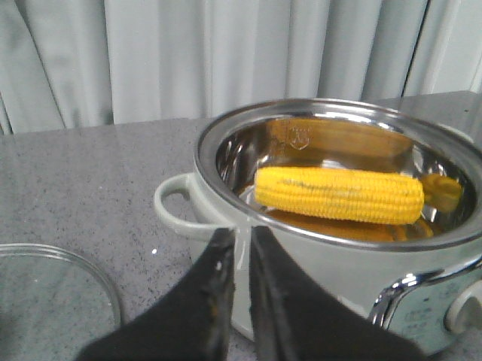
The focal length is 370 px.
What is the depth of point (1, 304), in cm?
32.6
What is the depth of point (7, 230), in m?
0.406
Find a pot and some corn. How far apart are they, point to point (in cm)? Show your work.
Pot: pixel (409, 277), depth ≈ 21.1 cm
Corn: pixel (362, 195), depth ≈ 32.5 cm
Offset across the image ≈ 3.8 cm
Depth offset = 32.5 − 21.1 = 11.4 cm
Distance = √(offset across the image² + depth offset²) = √(3.8² + 11.4²) = 12.0 cm
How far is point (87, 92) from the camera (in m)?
0.612
